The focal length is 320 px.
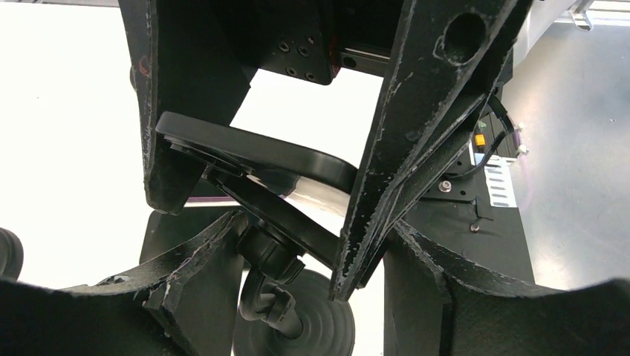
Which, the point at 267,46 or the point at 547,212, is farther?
the point at 547,212

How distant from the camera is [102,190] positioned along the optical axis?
1.240 feet

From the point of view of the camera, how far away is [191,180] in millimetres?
135

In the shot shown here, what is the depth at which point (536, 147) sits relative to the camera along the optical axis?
40.0 cm

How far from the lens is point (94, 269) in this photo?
33.2 centimetres

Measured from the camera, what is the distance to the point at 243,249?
12.4 centimetres

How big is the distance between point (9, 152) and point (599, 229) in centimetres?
70.9

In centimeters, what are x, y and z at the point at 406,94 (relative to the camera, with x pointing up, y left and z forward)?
(2.0, -2.0, 7.5)

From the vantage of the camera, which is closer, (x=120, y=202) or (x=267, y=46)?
(x=267, y=46)

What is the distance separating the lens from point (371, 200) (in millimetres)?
87

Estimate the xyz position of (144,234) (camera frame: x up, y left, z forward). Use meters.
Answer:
(-0.059, 0.191, 0.350)

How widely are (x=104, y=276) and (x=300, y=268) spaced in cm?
29.3

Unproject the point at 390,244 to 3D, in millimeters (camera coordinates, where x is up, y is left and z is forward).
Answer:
(-24, -27, 125)

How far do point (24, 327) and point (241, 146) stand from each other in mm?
66

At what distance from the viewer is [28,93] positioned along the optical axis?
455 millimetres

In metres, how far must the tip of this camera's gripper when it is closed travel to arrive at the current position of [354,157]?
0.26

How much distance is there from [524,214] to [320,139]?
0.824 feet

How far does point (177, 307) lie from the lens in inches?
2.77

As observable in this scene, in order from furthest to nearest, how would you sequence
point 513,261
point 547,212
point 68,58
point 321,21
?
point 68,58
point 547,212
point 513,261
point 321,21

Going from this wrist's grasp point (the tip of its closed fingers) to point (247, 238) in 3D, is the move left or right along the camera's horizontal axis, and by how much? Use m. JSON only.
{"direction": "left", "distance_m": 0.028}

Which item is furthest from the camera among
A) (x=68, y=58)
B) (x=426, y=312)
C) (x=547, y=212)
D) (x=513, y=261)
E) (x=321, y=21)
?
(x=68, y=58)

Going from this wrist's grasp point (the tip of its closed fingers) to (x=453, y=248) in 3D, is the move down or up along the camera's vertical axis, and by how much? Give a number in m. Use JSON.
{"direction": "down", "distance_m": 0.052}

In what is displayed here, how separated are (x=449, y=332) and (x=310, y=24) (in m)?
0.11

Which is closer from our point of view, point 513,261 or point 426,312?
point 426,312

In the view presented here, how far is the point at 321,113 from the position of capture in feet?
1.42

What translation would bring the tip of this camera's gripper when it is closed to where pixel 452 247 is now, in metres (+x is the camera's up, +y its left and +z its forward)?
(-0.052, -0.142, 0.190)

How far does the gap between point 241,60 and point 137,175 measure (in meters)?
0.31
